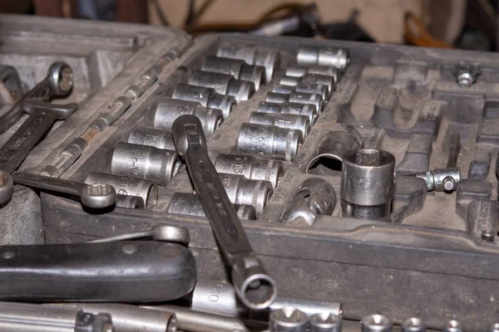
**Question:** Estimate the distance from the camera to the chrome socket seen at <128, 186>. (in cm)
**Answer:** 71.1

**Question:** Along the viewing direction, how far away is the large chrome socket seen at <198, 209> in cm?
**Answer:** 68.5

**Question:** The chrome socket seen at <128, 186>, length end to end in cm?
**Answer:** 3.9

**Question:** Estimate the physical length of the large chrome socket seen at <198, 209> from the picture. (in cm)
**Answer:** 4.5

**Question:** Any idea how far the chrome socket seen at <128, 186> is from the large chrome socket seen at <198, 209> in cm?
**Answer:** 4.8

